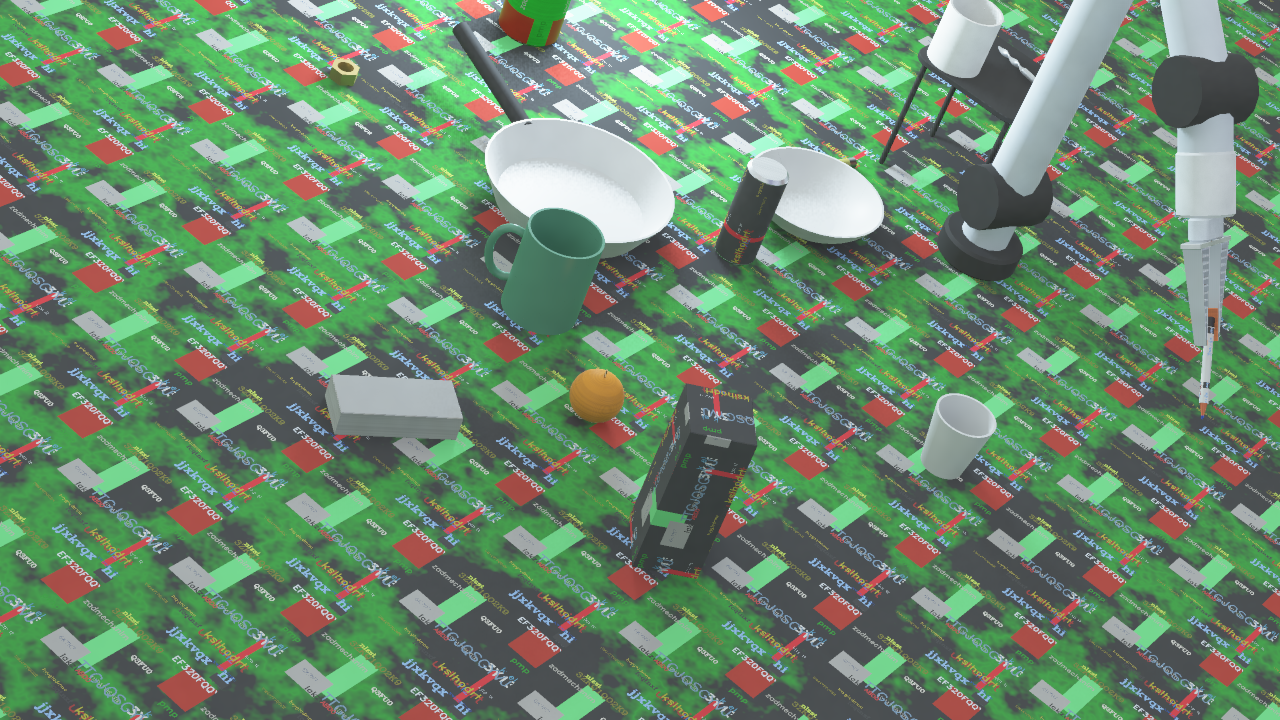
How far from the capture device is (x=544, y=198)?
3193 millimetres

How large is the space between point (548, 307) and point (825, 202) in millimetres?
545

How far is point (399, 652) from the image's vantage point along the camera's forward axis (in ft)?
8.389

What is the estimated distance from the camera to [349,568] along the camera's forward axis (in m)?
2.622

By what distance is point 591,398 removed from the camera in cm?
287.1

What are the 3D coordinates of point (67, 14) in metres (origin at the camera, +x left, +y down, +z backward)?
(0.696, -0.420, -3.185)

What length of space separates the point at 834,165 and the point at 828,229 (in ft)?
0.334

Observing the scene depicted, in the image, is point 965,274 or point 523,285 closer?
point 523,285

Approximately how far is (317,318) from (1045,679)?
2.908ft

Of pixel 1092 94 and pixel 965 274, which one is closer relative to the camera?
pixel 965 274

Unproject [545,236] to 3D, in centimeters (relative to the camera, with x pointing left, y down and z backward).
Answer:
(10.9, -14.2, -301.6)

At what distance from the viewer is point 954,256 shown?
334.8 centimetres

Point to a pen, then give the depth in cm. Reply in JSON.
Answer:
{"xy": [1206, 367], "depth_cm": 305.0}

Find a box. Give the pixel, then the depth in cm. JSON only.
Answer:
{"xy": [393, 407], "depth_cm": 277.5}

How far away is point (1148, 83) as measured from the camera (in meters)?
3.885

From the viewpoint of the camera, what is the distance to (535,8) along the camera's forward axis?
3.403 metres

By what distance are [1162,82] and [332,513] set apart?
108.4 centimetres

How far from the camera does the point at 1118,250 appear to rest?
351.1 centimetres
